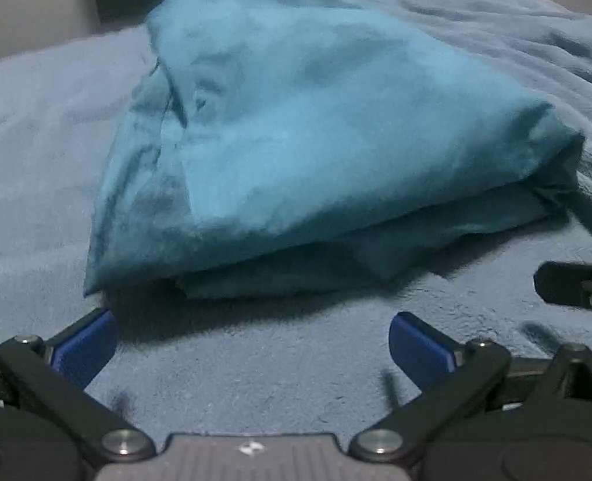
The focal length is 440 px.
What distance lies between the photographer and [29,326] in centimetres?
19.3

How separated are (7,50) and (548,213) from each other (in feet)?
8.088

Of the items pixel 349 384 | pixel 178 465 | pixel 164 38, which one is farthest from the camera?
pixel 164 38

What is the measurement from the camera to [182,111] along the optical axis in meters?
0.285

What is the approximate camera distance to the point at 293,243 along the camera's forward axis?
0.622 ft

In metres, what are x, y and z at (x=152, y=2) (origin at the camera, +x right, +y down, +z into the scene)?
(-0.611, -1.029, 1.598)

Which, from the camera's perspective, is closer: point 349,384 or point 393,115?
point 349,384

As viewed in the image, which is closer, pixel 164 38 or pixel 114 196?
pixel 114 196

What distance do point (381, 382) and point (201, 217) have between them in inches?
4.03

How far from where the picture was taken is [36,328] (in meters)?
0.193

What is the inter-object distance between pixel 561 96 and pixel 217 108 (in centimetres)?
35.7

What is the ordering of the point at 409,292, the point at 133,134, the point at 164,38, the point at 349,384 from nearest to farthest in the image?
1. the point at 349,384
2. the point at 409,292
3. the point at 133,134
4. the point at 164,38

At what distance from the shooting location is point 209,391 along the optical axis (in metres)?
0.168

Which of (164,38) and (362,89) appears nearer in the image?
(362,89)

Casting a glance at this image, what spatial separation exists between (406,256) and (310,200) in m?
0.062

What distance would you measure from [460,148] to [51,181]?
0.990 feet

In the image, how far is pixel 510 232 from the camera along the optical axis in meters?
0.239

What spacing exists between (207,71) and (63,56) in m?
0.584

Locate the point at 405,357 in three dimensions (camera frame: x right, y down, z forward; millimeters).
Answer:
(35, 37, 131)

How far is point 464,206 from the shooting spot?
22.2 centimetres

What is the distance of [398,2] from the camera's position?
0.859 meters

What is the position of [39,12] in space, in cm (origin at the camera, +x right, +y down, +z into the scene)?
(-128.2, -114.6, 168.6)

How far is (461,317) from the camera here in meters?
0.187
